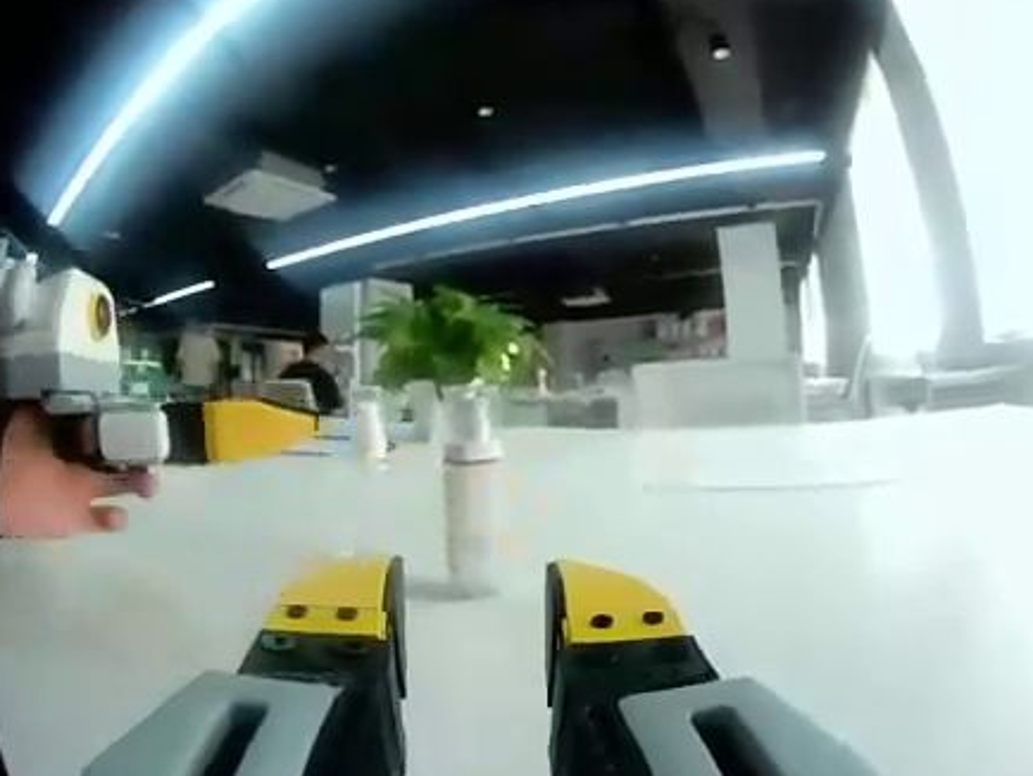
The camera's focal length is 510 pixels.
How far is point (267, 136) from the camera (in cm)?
330.5
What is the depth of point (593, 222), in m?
4.959
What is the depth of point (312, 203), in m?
4.145
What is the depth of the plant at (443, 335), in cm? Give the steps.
Actual size ≈ 32.8 cm
Edge pixels: (367, 338), (531, 332)
Size in the image = √((531 - 367)² + (338 - 332)²) = 164 px
Depth = focal length · actual size / size in the image = 510 · 32.8 / 164 = 102.0 cm
